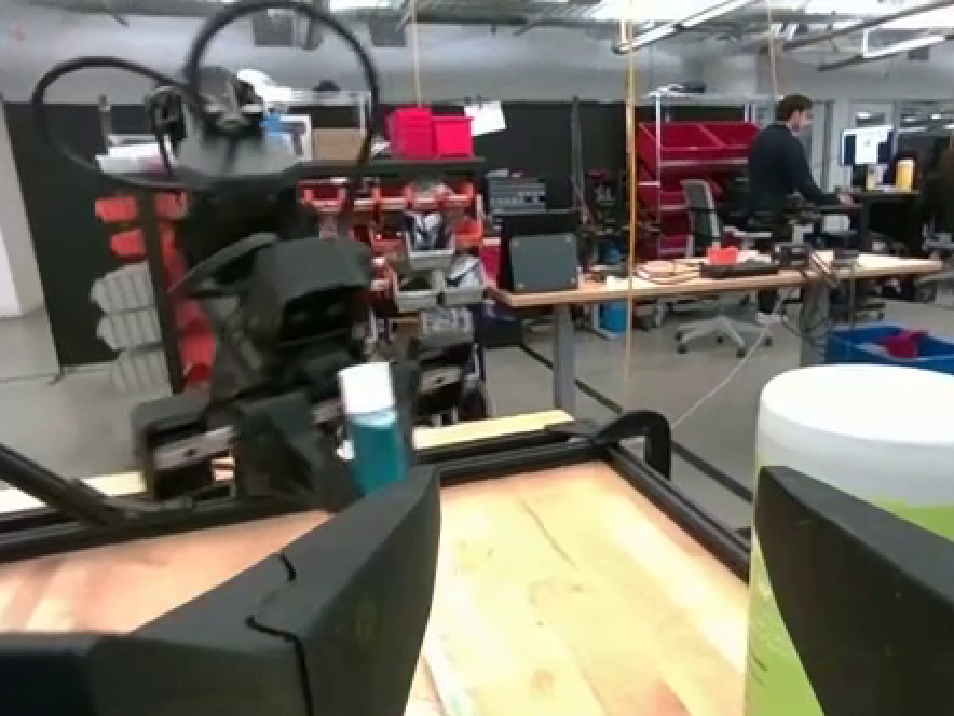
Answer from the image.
- A vertical partition drawn in the image halfway between the white lid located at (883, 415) and the white cap located at (365, 380) splits the picture in two. Which part holds the white cap located at (365, 380): left or right? Answer in JSON.
- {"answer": "left"}
- Does the left half of the photo contain less or more of the white lid than the right half? Answer in JSON.
- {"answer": "less"}
